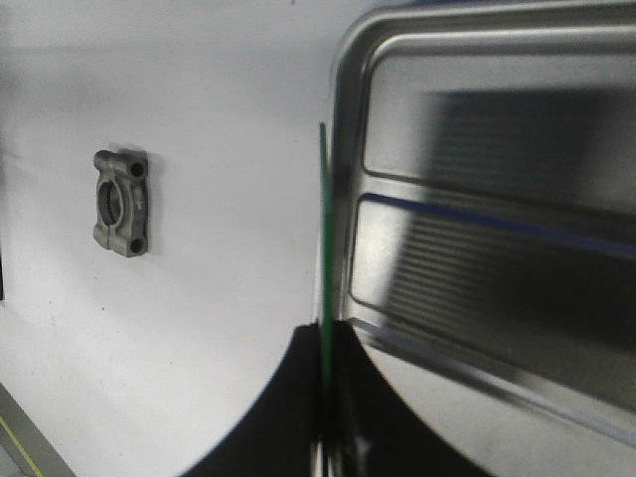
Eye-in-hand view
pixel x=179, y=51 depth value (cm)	22.2
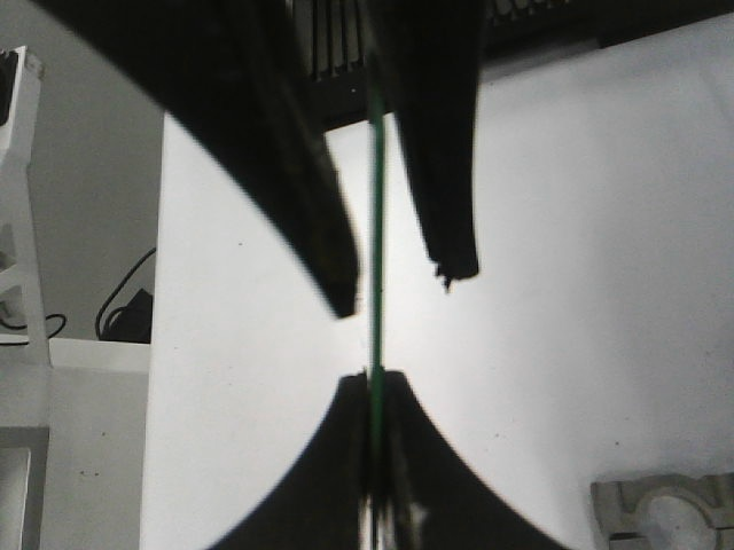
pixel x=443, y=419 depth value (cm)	25.9
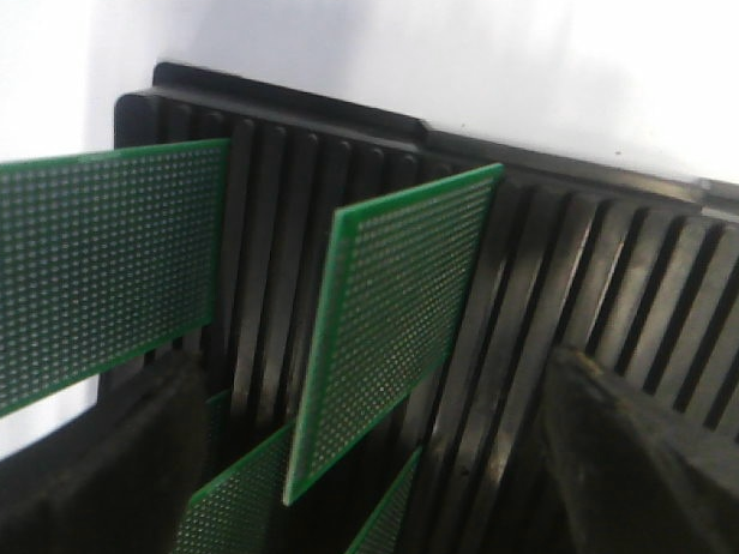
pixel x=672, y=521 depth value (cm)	7.4
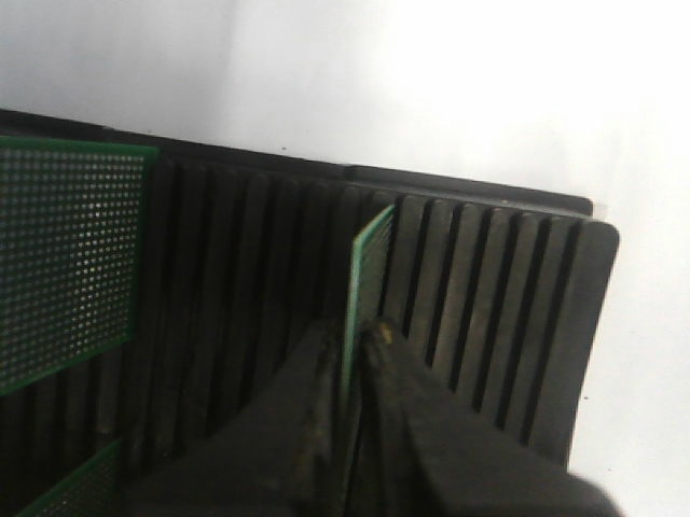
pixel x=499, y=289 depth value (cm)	16.8
